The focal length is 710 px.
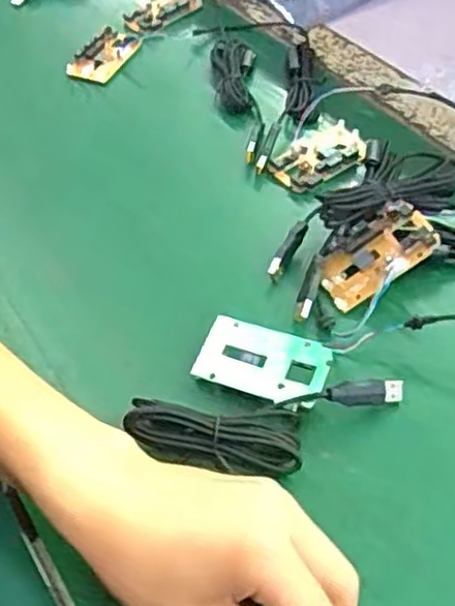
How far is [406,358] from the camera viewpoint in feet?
1.501

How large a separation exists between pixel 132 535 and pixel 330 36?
1.783ft

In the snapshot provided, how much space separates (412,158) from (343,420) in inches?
9.24

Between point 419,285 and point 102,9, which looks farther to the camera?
point 102,9

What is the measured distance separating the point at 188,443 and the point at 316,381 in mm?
84

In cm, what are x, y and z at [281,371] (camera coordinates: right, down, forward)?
(3.2, 4.1, 43.7)

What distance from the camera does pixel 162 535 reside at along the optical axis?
0.310 metres

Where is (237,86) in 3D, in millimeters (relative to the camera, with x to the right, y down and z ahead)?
(9, -200, 642)

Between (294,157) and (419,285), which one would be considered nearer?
(419,285)

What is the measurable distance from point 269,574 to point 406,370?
0.194 meters

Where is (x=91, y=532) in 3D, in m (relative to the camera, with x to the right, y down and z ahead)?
(-0.060, 0.100, 0.320)

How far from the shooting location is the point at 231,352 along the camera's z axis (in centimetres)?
44.8

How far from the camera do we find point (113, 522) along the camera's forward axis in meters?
0.316

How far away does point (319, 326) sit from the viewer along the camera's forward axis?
47.7 cm

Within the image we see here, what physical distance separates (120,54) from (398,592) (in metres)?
0.543

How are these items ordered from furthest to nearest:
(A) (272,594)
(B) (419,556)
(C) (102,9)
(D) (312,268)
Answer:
(C) (102,9) > (D) (312,268) > (B) (419,556) > (A) (272,594)

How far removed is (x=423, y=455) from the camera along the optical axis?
419 mm

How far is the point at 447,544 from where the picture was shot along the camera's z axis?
1.267 ft

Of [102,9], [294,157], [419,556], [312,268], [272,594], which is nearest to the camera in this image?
[272,594]

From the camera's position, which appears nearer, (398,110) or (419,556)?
(419,556)

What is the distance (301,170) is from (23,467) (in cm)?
33.4

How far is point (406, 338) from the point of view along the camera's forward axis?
464 millimetres

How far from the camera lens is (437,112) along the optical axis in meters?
0.601
